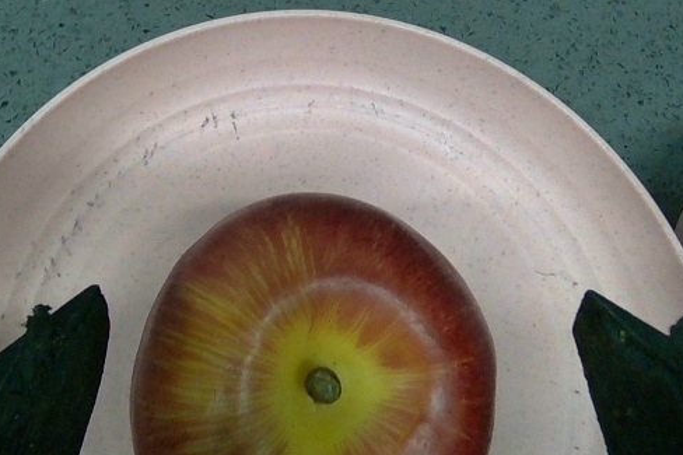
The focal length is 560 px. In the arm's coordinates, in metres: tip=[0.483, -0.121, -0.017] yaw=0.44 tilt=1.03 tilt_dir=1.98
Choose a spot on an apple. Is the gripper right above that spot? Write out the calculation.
Apple: pixel (311, 395)
Where the gripper would land: (341, 308)
Offset right in the picture ≈ -0.006 m
Offset up in the picture ≈ -0.015 m
Picture right, in the arm's axes = (cos(yaw), sin(yaw)) = (cos(0.44), sin(0.44)) = (0.905, 0.426)
Picture up, in the arm's axes = (-sin(yaw), cos(yaw)) = (-0.426, 0.905)
Move = offset right × picture right + offset up × picture up = -0.006 × (0.905, 0.426) + (-0.015) × (-0.426, 0.905) = (0.001, -0.016) m
New position = tip + move = (0.483, -0.121) + (0.001, -0.016) = (0.484, -0.137) m
Distance to move = √(0.001² + (-0.016)²) = 0.016 m
Lined up (within 0.02 m)? 0.016 < 0.02, so yes
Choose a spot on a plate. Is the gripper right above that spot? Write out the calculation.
Plate: pixel (234, 111)
Where the gripper would land: (341, 308)
Offset right in the picture ≈ -0.024 m
Offset up in the picture ≈ 0.083 m
Picture right, in the arm's axes = (cos(yaw), sin(yaw)) = (cos(0.44), sin(0.44)) = (0.905, 0.426)
Picture up, in the arm's axes = (-sin(yaw), cos(yaw)) = (-0.426, 0.905)
Move = offset right × picture right + offset up × picture up = -0.024 × (0.905, 0.426) + 0.083 × (-0.426, 0.905) = (-0.057, 0.065) m
New position = tip + move = (0.483, -0.121) + (-0.057, 0.065) = (0.426, -0.056) m
Distance to move = √((-0.057)² + 0.065²) = 0.086 m
Lined up (within 0.02 m)? 0.086 ≥ 0.02, so no
